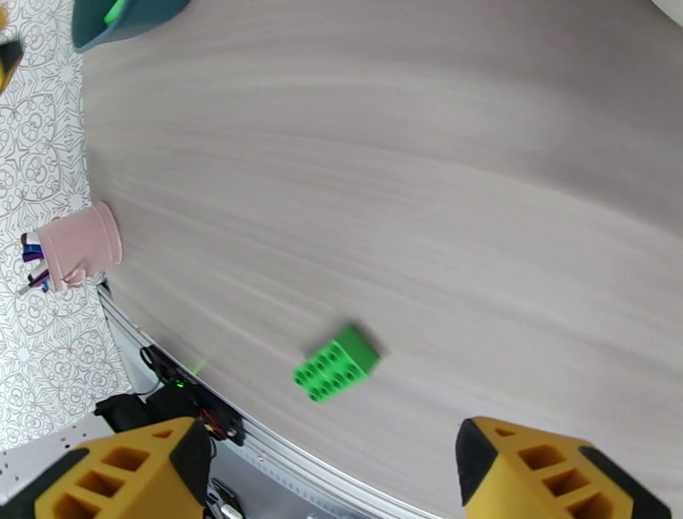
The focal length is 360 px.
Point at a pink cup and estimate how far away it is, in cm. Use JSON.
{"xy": [81, 242], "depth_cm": 35.7}
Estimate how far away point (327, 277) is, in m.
0.229
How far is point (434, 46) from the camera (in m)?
0.139
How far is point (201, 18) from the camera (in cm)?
20.3
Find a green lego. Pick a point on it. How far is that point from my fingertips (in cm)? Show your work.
Where the fingertips would meet: pixel (346, 443), depth ≈ 9.0 cm
Green lego: pixel (347, 359), depth ≈ 22.1 cm
Forward = object depth - fingertip depth = 22.1 - 9.0 = 13.1 cm
Right of the fingertips ≈ 0.3 cm
Down from the fingertips ≈ 1.1 cm
Straight-line distance = √(forward² + right² + down²) = √(13.1² + 0.3² + 1.1²) = 13.1 cm
